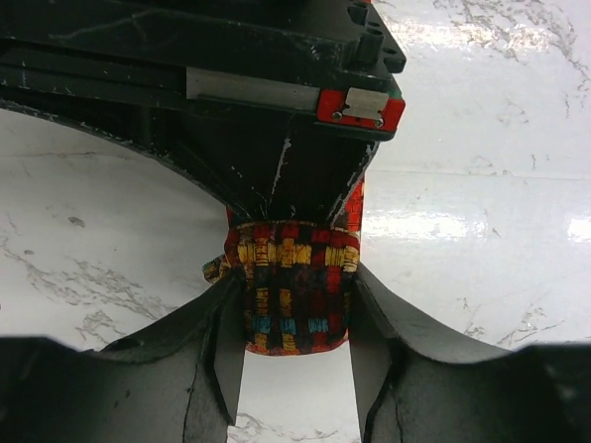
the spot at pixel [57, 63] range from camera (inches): 3.3
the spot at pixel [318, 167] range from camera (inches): 5.0
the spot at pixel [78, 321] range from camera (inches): 7.4
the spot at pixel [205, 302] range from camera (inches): 3.9
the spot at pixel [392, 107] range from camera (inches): 3.5
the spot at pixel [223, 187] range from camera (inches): 5.2
